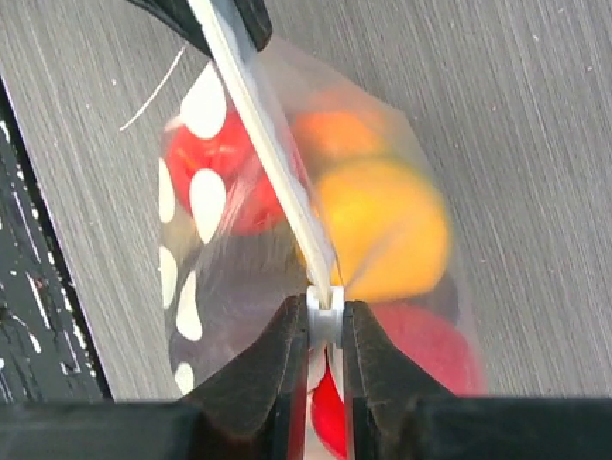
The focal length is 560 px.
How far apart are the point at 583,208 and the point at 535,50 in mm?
111

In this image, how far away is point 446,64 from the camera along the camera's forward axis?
0.364 meters

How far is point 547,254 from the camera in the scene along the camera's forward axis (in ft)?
1.219

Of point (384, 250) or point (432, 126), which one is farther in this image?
point (432, 126)

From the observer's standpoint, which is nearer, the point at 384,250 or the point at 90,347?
the point at 384,250

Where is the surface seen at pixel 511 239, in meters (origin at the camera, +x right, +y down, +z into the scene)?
(0.140, 0.006, 0.371)

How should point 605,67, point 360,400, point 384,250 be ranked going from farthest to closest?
point 605,67 → point 384,250 → point 360,400

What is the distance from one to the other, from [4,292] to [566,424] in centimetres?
40.6

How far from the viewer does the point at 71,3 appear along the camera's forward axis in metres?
0.364

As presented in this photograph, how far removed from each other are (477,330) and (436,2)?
22.2 cm

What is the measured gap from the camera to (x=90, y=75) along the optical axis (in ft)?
1.203

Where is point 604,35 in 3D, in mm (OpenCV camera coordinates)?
(200, -130, 362)

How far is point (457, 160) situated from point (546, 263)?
3.71 inches

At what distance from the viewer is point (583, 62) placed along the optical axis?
1.191 feet

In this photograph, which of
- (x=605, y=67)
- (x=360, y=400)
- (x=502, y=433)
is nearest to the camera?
(x=502, y=433)

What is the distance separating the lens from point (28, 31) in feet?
1.199

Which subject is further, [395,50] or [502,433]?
[395,50]

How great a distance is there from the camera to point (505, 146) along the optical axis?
36.7 cm

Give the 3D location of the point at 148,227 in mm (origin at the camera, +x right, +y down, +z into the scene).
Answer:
(-104, -1, 373)

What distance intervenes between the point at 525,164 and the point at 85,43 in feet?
0.985

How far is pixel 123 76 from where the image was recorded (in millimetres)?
367

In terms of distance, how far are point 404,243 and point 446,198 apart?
137 millimetres

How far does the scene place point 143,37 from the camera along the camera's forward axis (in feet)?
1.196
